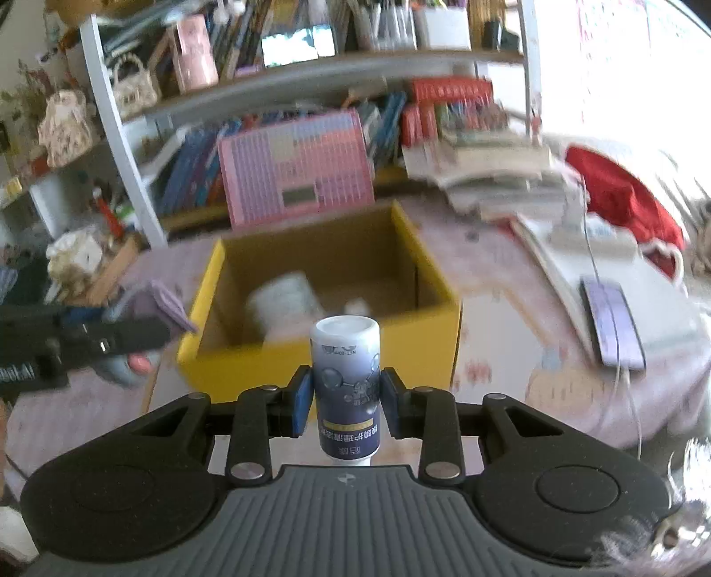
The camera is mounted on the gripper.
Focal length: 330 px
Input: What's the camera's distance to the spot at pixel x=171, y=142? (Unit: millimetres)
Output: Close to 614 mm.
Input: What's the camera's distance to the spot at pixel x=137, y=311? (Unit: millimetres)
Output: Close to 160 mm.
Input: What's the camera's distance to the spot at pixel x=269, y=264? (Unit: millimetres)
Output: Close to 439 mm.
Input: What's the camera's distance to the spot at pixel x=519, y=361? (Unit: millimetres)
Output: Close to 330 mm.
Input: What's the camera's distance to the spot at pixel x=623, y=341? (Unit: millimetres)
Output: Close to 291 mm.
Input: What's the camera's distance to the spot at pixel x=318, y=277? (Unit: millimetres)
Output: Close to 464 mm.
